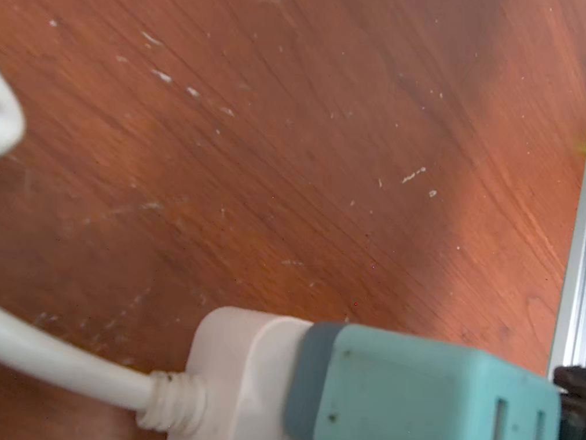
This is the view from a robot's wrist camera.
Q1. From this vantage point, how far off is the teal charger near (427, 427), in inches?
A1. About 2.4 in

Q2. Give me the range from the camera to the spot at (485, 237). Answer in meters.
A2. About 0.196 m

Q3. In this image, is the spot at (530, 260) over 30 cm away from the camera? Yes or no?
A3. No

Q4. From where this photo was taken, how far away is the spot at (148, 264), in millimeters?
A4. About 104 mm

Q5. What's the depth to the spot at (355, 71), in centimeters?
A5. About 14.8 cm

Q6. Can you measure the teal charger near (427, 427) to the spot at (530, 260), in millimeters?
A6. About 207 mm

